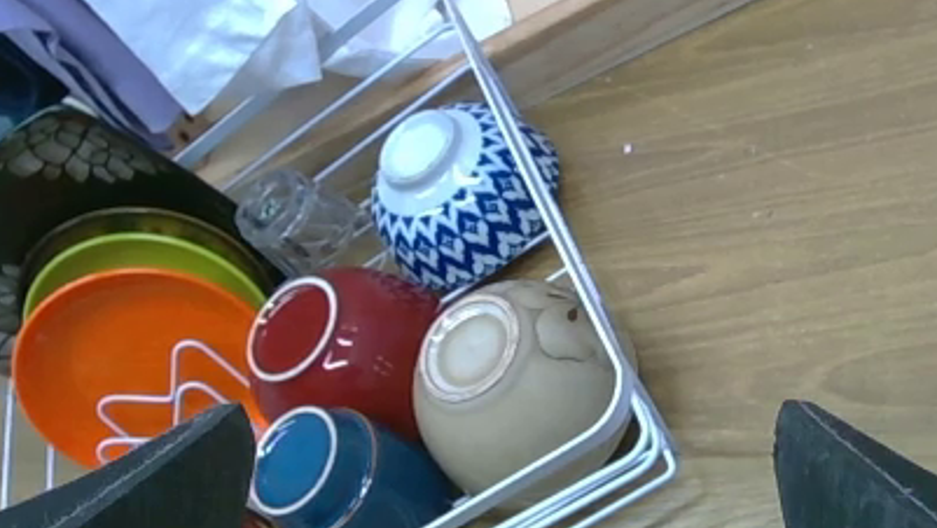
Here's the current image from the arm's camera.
end effector to the blue-white bowl @ x=454, y=206 axial (centimeters)	27.3
axial distance tip to the orange plate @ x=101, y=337 (centimeters)	24.0
L/R offset from the jaws to the orange plate (centimeters)	24.4 to the left
the red bowl @ x=335, y=342 left-right offset from the jaws (centimeters)	9.6 to the left
TCP lateral offset to the blue-white bowl @ x=454, y=206 (centimeters)	4.0 to the left
forward distance from the gripper tips along the gripper's axis to the red bowl @ x=335, y=342 (centimeters)	19.8
